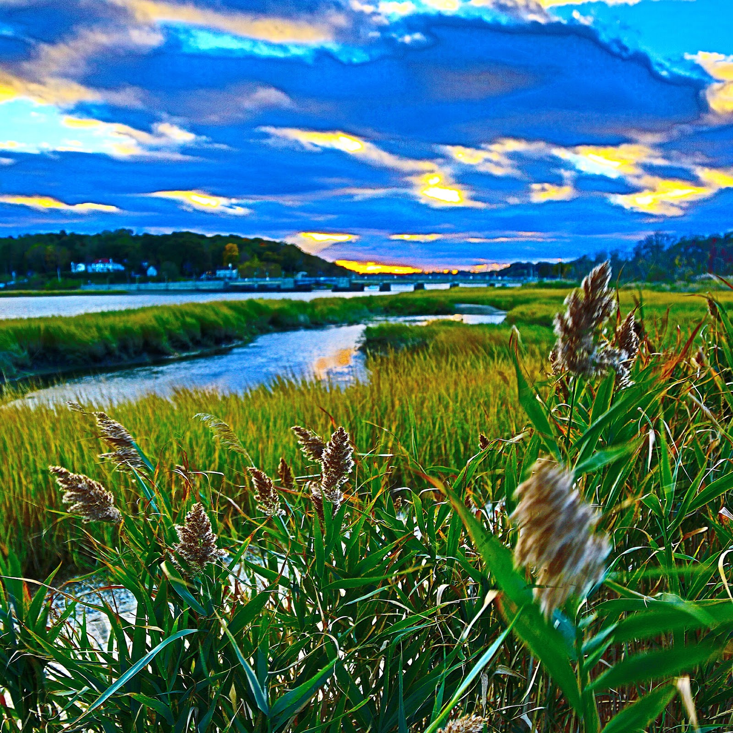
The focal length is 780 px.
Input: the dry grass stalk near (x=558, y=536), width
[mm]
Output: Something like 115mm.
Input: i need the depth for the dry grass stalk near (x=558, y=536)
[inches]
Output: Looks like 44.9in.
